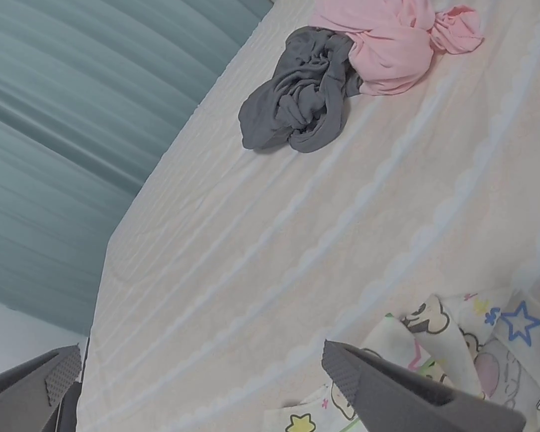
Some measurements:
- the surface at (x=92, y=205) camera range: 1.362m
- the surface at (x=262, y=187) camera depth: 0.397m
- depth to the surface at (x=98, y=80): 1.064m
